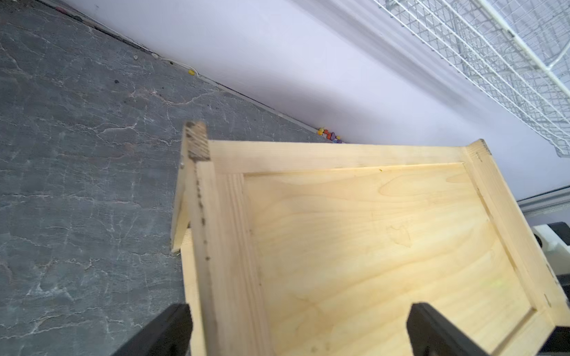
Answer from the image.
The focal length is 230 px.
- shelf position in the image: (x=355, y=231)
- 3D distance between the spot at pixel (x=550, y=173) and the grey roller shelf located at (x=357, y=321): No grey roller shelf visible.
